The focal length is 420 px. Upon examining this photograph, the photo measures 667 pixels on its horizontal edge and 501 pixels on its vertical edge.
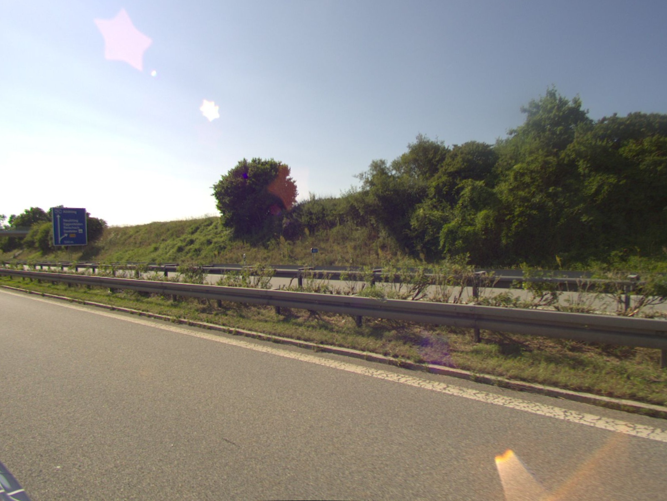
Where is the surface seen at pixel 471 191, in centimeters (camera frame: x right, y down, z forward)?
(727, -303, 2239)

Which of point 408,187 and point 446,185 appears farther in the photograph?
point 408,187

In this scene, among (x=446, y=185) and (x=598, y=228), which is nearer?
(x=598, y=228)

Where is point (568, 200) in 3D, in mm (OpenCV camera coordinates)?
(11205, -2337, 20522)

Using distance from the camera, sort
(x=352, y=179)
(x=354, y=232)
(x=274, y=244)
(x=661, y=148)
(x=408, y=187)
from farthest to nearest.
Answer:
(x=274, y=244)
(x=354, y=232)
(x=352, y=179)
(x=408, y=187)
(x=661, y=148)

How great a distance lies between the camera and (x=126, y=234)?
201 feet

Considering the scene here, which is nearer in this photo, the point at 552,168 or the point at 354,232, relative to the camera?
the point at 552,168

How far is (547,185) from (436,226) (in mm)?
5734

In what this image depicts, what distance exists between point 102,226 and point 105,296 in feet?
219

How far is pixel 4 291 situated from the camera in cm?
1847

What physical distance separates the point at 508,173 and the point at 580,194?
3748 millimetres

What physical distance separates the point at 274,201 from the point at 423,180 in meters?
16.2

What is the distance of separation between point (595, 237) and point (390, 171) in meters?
14.8

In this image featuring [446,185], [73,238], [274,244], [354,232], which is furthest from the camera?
[73,238]

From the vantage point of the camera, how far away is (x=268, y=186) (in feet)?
127

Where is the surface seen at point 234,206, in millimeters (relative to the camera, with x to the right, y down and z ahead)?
(-9430, -4098, 39120)

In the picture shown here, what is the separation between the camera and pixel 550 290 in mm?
6282

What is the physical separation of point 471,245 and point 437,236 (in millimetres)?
2178

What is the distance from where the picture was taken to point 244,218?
126ft

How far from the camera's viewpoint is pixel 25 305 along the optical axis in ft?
41.8

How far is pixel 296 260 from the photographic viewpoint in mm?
31237

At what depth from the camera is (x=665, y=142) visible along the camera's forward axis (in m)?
19.4

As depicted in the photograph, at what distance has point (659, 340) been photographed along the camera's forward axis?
171 inches
